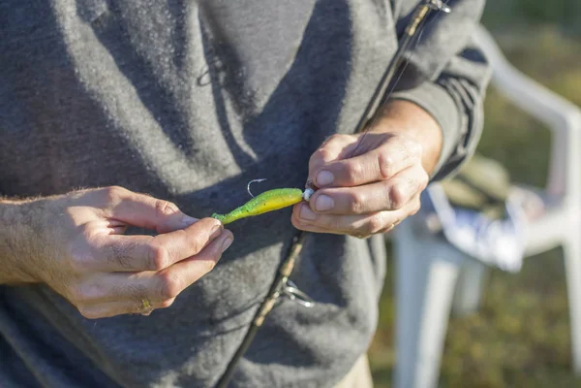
Tell me the distance between the camera and the fishing lure at 265,203.
Looks like 98.1 cm.

Which of these two is further from the camera: the spot at pixel 87,256, the spot at pixel 311,80?
The more distant is the spot at pixel 311,80.

How much distance lies between the spot at pixel 311,80 and the fishing lure at 265,203, point to point?
They're about 14.4 cm apart.

Are the camera and the spot at pixel 120,143 less than 200 cm apart? True or false?
True

Can you measure the spot at pixel 201,110 to the spot at pixel 120,143?
About 8.0 cm, straight-line.

